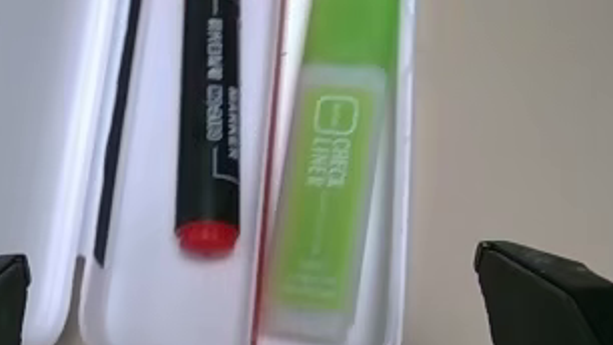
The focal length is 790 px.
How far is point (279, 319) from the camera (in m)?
0.210
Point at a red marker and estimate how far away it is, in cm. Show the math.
Location: (207, 195)
Endpoints: (183, 69), (237, 69)
Apparent size = 237 - 183 = 54 px
True size ≈ 1.6 cm
Distance = focal length · true size / apparent size = 790 · 1.6 / 54 = 23.4 cm
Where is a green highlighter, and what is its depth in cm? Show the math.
Location: (349, 45)
Endpoints: (287, 144), (378, 159)
Apparent size = √((378 - 287)² + (159 - 144)²) = 92 px
True size ≈ 2.5 cm
Distance = focal length · true size / apparent size = 790 · 2.5 / 92 = 21.5 cm
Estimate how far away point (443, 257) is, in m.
0.212
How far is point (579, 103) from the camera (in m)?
0.218
